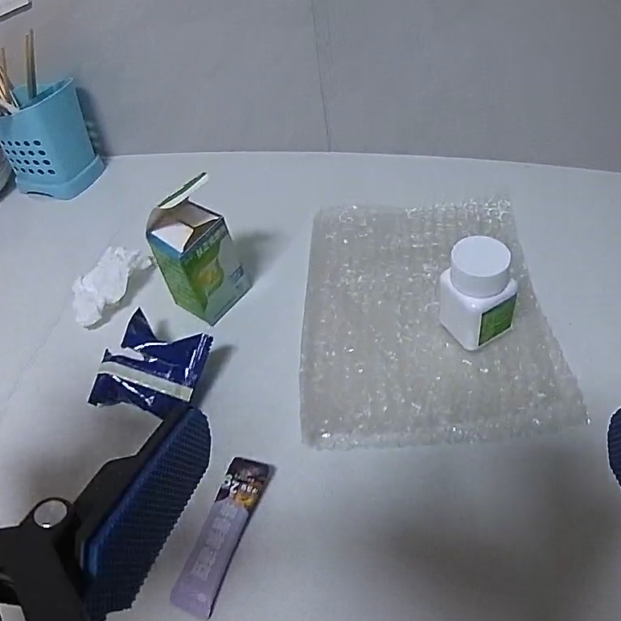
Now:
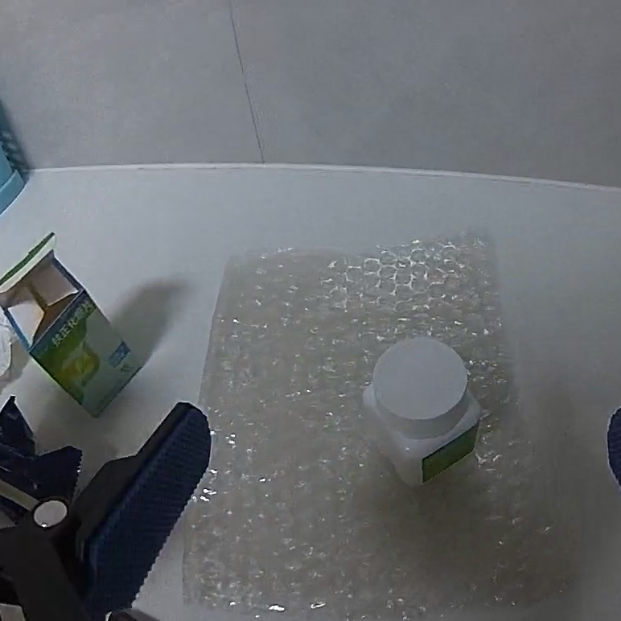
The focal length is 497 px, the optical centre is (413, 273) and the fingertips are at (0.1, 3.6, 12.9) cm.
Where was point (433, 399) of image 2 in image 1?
[489, 263]
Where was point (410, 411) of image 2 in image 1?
[475, 271]
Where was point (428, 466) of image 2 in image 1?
[484, 322]
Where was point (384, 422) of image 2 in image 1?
[454, 290]
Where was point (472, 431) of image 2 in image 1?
[513, 305]
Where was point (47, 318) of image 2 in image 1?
[194, 234]
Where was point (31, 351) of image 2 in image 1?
[178, 260]
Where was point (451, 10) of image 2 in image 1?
[480, 29]
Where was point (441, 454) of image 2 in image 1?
[493, 315]
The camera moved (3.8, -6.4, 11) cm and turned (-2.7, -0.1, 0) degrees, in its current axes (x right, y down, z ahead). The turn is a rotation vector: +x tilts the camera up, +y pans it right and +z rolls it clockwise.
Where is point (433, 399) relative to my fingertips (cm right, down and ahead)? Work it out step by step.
Match in image 1: (489, 263)
Lens distortion: small
With the camera's turn undone = (489, 263) rotated by (2.7, 0.1, 0) degrees = (490, 240)
Parallax in y = 240 - 399 = -159 px
Pixels from centre = 240 - 273 = -33 px
Depth = (focal length × move down - pixels from centre × move ahead) / parallax = (497 × (-6.4) - (-33) × 11) / (-159) = (-3180.8 - (-363)) / (-159) = -2817.8 / (-159) = 17.7 cm
Right of the camera = (x - centre x) × depth / focal length = (433 - 413) × 17.7 / 497 = 0.7 cm
Down from the camera = (y - centre y) × depth / focal length = (399 - 273) × 17.7 / 497 = 4.5 cm
Offset = (right, down, depth) - fingertips = (0.7, 4.5, 17.7) - (0.1, 3.6, 12.9) = (0.6, 0.9, 4.8) cm
If I closed now, would that point be between the fingertips? no
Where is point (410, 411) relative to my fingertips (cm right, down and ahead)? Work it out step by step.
Match in image 1: (475, 271)
Lens distortion: small
With the camera's turn undone = (475, 271) rotated by (2.7, 0.1, 0) degrees = (476, 248)
Parallax in y = 248 - 411 = -163 px
Pixels from centre = 248 - 273 = -25 px
Depth = (focal length × move down - pixels from centre × move ahead) / parallax = (497 × (-6.4) - (-25) × 11) / (-163) = (-3180.8 - (-275)) / (-163) = -2905.8 / (-163) = 17.8 cm
Right of the camera ≈ -0.1 cm
Down from the camera ≈ 5.1 cm
Offset = (right, down, depth) - fingertips = (-0.1, 5.1, 17.8) - (0.1, 3.6, 12.9) = (-0.2, 1.5, 4.9) cm
If I closed now, would that point be between the fingertips? no
